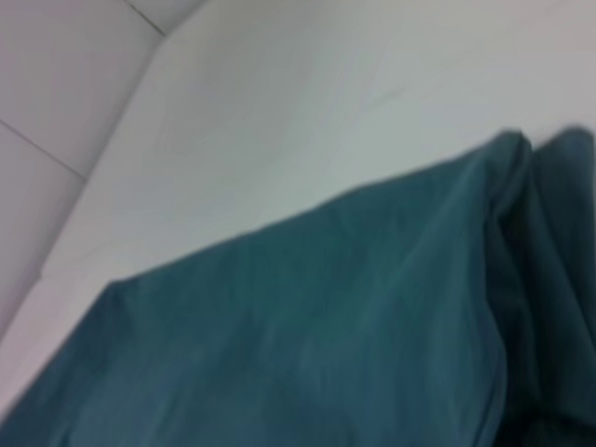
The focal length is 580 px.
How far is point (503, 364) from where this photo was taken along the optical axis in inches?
9.80

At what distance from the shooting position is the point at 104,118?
1.161 m

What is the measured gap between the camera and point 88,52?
1.161 meters

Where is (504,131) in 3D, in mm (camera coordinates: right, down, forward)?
(120, -54, 342)

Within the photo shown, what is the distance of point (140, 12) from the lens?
49.11 inches

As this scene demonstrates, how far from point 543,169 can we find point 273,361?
0.197 m

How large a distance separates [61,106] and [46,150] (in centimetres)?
9.3

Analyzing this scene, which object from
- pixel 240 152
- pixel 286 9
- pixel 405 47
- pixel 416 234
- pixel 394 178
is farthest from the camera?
pixel 286 9

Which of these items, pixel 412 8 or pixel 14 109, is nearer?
pixel 412 8

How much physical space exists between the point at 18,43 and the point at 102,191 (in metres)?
0.341

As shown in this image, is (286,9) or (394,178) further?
(286,9)

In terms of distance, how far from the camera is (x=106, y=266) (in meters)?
0.743

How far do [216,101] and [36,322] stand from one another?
39.6 centimetres

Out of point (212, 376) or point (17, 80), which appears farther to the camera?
point (17, 80)

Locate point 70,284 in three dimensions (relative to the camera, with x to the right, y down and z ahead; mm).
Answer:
(-311, 84, 810)

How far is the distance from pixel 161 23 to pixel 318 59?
75.5 cm

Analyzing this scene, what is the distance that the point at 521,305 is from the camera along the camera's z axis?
10.28 inches

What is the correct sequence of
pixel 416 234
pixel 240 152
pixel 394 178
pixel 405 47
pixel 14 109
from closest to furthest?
pixel 416 234 → pixel 394 178 → pixel 405 47 → pixel 240 152 → pixel 14 109

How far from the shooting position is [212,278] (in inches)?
19.84

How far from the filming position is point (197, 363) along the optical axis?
0.438 m

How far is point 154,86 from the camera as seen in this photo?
1.110 metres

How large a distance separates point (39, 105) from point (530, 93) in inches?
37.27

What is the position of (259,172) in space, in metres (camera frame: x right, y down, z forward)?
(-0.037, -0.050, 0.571)
